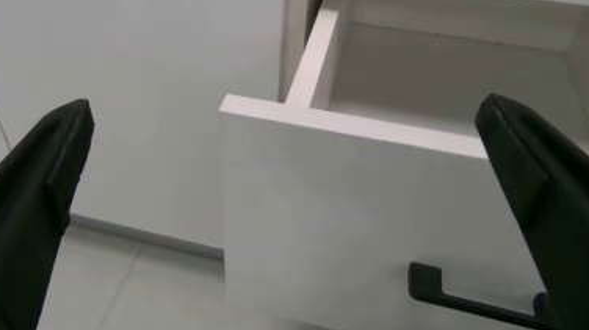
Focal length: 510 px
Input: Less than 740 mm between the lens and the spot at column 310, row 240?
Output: Yes.
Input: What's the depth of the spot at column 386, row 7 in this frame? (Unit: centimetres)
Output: About 64.3 cm.
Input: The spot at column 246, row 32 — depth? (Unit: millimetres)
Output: About 469 mm.
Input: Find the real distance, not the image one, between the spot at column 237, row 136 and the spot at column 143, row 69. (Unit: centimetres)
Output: About 27.3 cm.
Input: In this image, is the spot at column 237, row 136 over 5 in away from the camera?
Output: Yes.
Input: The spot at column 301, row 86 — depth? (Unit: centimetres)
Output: About 37.8 cm.
